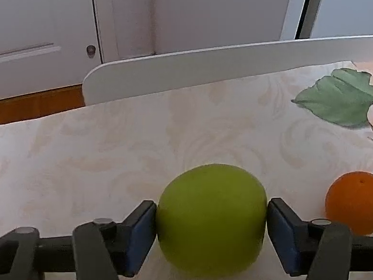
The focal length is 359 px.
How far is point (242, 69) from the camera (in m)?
0.238
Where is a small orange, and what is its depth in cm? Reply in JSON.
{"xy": [357, 201], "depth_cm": 16.8}
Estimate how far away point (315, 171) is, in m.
0.211
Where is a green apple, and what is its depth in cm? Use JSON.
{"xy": [210, 219], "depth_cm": 12.9}
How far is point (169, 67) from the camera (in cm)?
21.9
